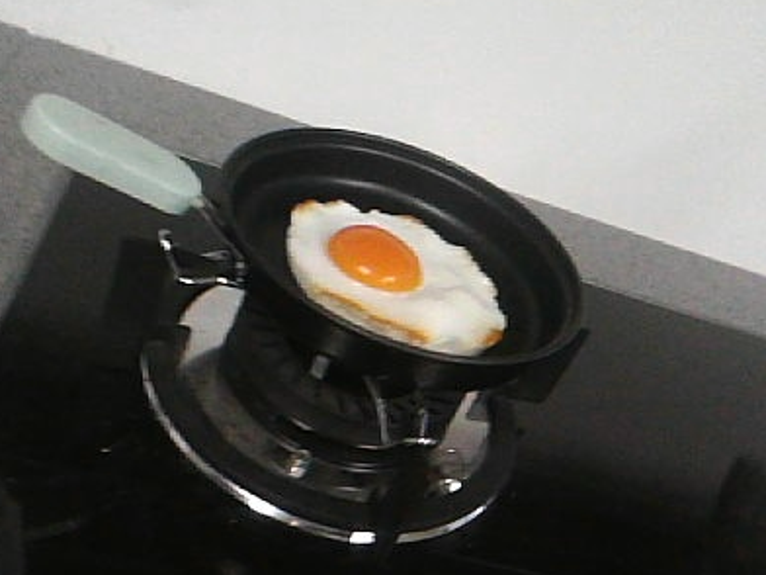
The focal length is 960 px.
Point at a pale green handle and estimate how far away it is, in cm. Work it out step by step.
Pixel: (86, 141)
Endpoints: (24, 111), (203, 200)
Apparent size = √((203 − 24)² + (200 − 111)²) = 200 px
Physical size ≈ 6.6 cm
Depth = focal length × physical size / apparent size = 960 × 6.6 / 200 = 31.7 cm
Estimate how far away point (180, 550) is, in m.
0.350
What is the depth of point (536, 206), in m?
0.698
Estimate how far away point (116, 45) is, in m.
0.617
